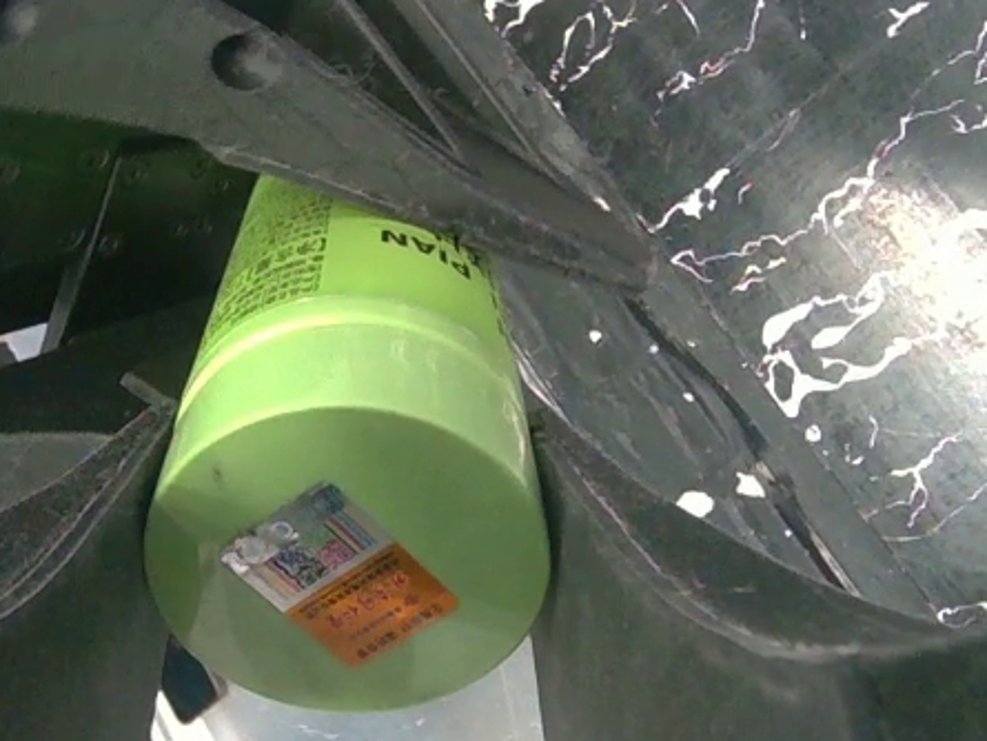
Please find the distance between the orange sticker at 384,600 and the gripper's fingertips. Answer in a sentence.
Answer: The orange sticker at 384,600 sits 0.038 m from the gripper's fingertips.
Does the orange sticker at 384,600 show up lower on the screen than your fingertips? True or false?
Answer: True.
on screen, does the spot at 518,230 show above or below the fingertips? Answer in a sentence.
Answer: The spot at 518,230 appears above the fingertips in the frame.
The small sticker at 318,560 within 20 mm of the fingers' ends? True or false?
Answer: False
